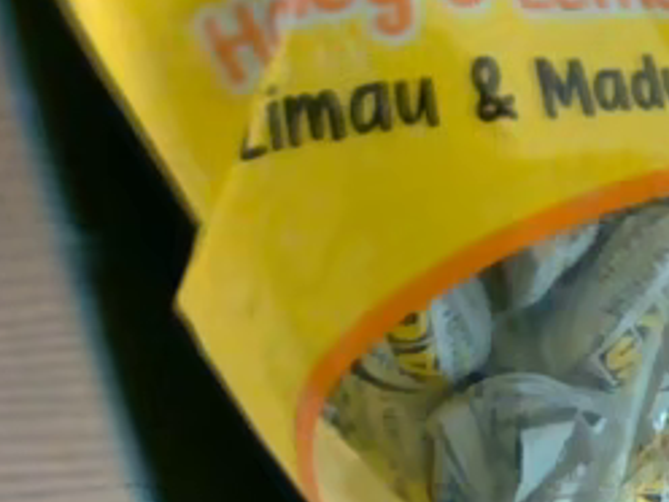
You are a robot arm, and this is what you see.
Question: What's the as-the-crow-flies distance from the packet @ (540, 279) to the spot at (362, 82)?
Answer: 0.9 in.

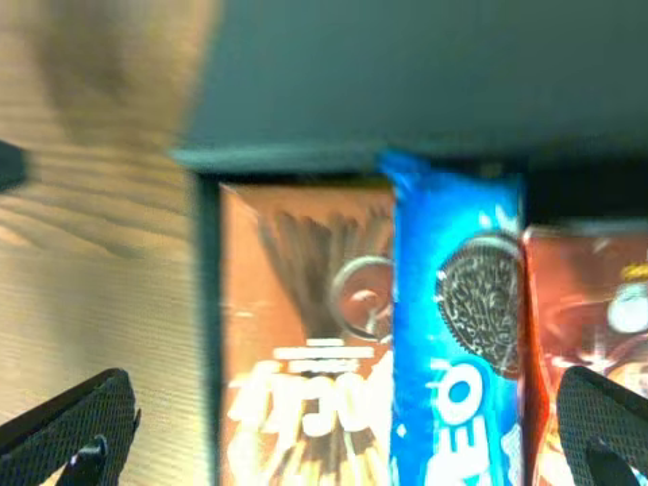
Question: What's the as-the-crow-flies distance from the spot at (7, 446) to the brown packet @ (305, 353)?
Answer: 4.4 in.

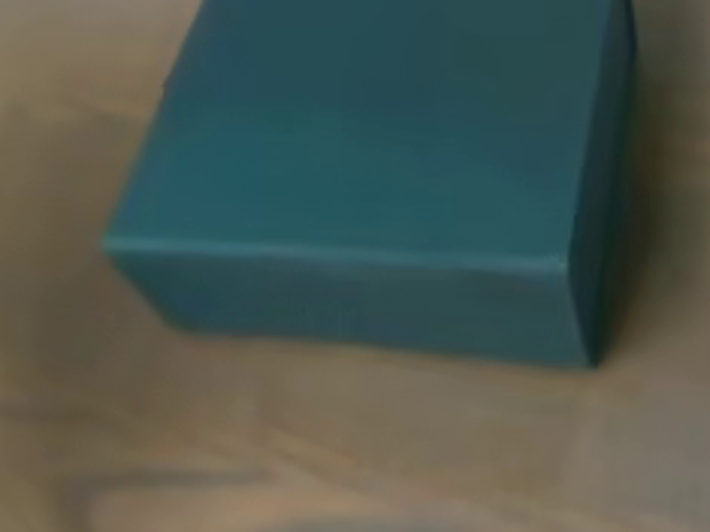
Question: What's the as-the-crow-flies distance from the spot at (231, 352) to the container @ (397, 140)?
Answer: 5.7 in.

